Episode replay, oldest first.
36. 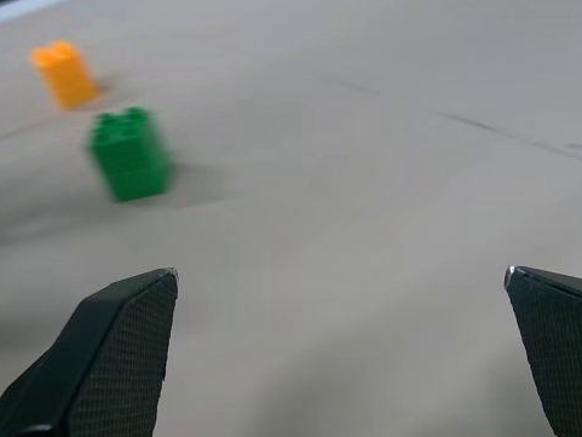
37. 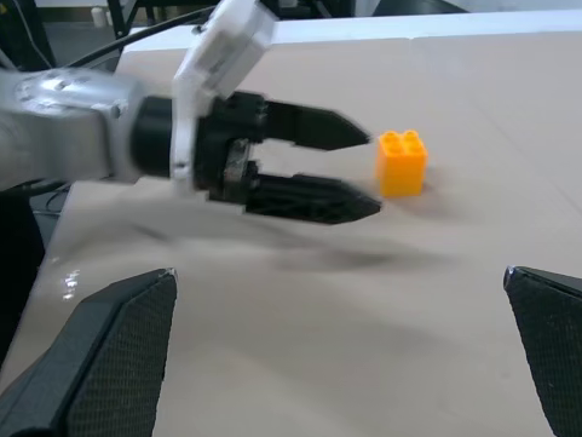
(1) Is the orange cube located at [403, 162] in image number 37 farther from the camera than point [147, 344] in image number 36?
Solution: yes
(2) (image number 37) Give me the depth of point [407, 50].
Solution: 63.4 cm
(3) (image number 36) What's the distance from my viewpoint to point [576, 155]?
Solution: 21.2 cm
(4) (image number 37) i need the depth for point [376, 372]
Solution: 23.7 cm
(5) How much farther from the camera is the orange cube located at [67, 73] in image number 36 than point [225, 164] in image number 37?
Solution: 9.6 cm
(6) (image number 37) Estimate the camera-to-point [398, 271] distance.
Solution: 29.2 cm
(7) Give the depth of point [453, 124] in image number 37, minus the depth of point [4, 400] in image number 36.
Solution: 39.0 cm
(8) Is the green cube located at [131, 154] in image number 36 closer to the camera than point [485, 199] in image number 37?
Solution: yes
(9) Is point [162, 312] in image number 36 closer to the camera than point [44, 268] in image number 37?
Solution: yes
